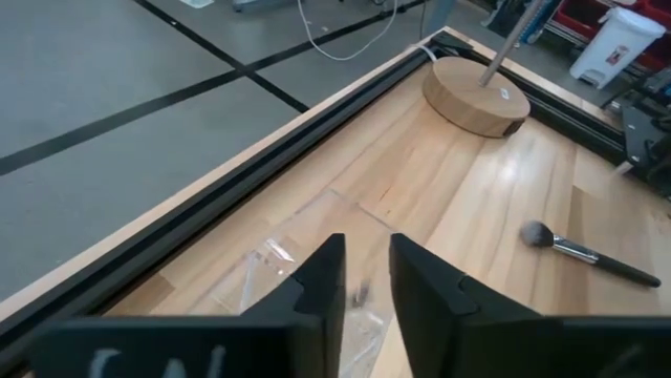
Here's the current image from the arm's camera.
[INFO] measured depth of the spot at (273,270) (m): 0.23
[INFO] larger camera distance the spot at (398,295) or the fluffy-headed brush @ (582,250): fluffy-headed brush @ (582,250)
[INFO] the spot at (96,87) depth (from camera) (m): 1.47
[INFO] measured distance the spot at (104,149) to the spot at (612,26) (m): 3.75
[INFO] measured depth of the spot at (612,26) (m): 2.82
